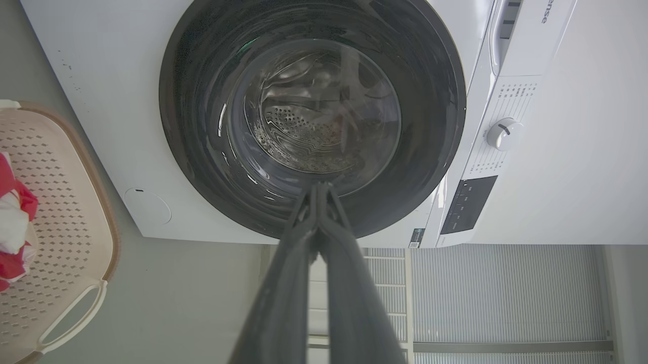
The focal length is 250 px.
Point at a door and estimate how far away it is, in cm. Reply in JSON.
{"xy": [202, 127], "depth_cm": 42.5}
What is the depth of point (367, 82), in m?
0.419
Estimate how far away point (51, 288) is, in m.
0.360
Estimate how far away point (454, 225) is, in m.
0.565
